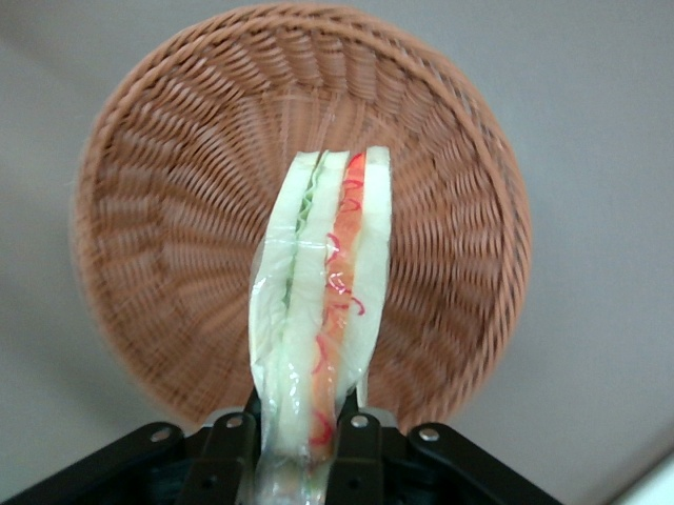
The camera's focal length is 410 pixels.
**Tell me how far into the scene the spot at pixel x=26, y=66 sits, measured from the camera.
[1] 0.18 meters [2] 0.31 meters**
2

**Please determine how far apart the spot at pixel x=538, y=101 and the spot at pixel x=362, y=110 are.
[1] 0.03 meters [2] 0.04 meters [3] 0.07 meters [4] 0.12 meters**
4

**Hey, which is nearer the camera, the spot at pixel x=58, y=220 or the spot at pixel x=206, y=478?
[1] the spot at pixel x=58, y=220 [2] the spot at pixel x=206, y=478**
2

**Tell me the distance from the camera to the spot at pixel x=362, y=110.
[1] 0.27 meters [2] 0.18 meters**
1

